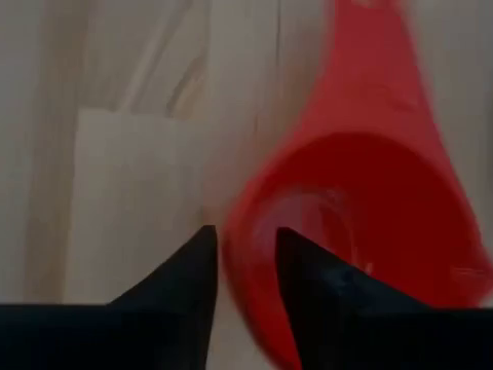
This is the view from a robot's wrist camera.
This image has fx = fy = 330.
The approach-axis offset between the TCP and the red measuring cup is 1.7cm.
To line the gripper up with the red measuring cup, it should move 3.8cm right and 1.6cm up.
